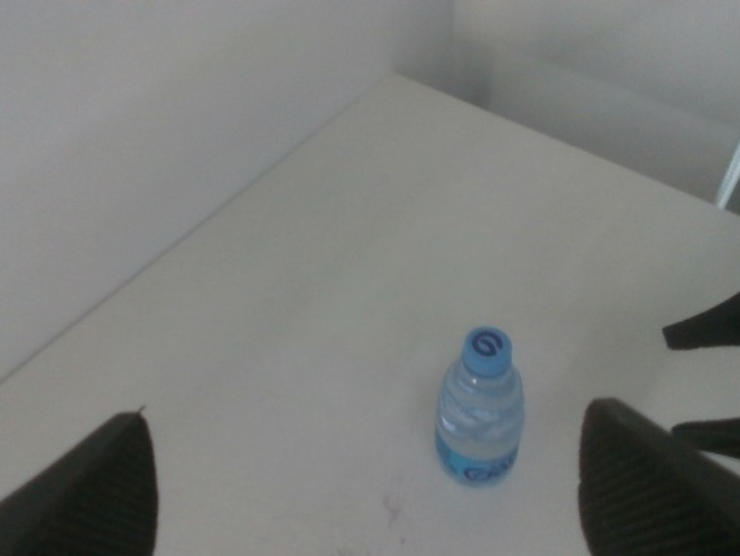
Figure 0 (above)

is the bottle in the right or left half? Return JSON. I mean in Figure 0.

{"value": "right"}

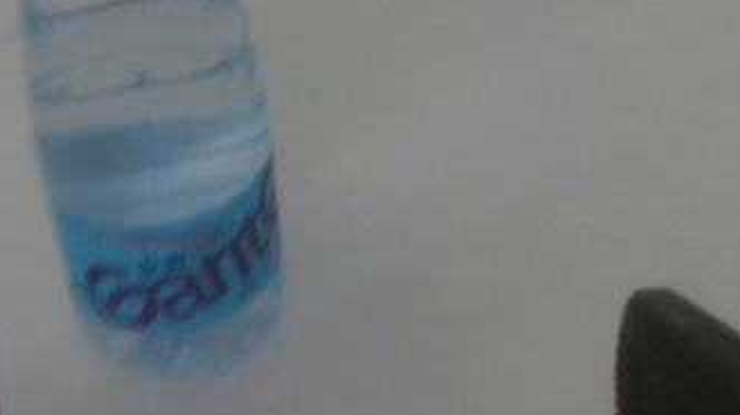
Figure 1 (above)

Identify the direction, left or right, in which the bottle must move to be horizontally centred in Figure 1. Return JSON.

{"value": "right"}

